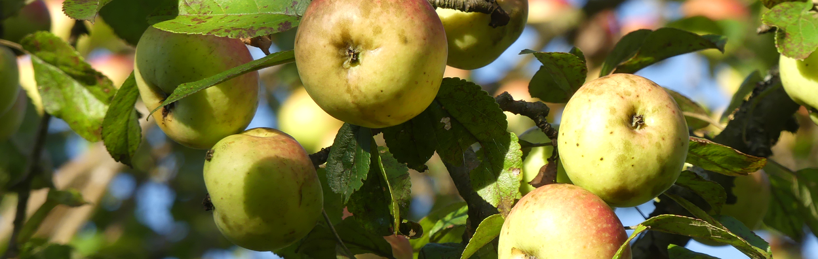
distance from camera to the green leaf at [227, 75] (cm)	47
distance camera to the point at [241, 25] (cm)	51
further back: the point at [472, 115] or the point at [368, 73]	point at [472, 115]
estimated depth of the apple at [623, 138] (cm)	48
the point at [256, 7] depth value (cm)	53
